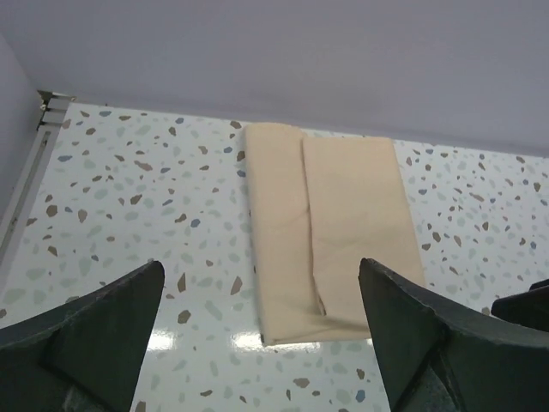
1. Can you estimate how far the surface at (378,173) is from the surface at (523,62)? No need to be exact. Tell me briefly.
Just about 28 centimeters.
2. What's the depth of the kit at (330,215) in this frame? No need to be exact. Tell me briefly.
About 51 centimeters.
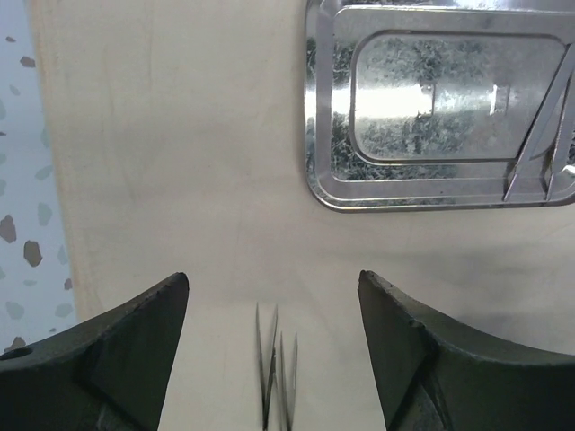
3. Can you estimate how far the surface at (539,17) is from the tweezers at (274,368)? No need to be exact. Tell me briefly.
Just about 34 centimeters.
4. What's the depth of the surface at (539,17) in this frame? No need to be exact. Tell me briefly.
About 25 centimeters.
